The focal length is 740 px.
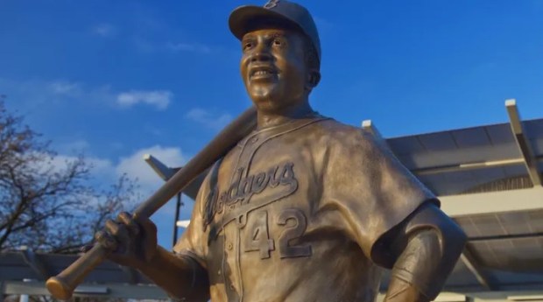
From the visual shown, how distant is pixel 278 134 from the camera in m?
3.15

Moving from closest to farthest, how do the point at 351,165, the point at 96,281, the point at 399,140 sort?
the point at 351,165
the point at 399,140
the point at 96,281

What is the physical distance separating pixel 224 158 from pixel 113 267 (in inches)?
499

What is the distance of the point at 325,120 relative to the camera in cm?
316

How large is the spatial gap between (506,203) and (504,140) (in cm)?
112

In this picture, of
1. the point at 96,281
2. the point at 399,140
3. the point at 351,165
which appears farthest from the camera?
the point at 96,281

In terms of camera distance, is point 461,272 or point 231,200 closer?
point 231,200

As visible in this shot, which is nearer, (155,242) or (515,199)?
(155,242)

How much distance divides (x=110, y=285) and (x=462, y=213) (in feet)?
25.4

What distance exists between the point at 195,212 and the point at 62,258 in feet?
38.9

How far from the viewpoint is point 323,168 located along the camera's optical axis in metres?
2.91

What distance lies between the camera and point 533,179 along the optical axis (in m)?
11.6

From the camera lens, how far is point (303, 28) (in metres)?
3.12

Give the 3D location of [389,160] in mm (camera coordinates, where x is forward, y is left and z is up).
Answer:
(2814, -446, -36)

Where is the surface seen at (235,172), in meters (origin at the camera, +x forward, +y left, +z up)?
(3.20, 0.16, -0.09)

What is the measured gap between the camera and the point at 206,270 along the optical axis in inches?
128

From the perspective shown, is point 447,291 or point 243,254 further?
point 447,291

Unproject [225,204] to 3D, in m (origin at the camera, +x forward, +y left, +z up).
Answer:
(3.11, 0.19, -0.22)

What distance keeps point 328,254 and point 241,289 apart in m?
0.38

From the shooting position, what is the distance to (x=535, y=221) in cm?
1329

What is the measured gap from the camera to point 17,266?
51.2 ft

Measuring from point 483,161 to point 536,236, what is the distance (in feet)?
10.4

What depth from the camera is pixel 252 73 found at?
3.14 meters
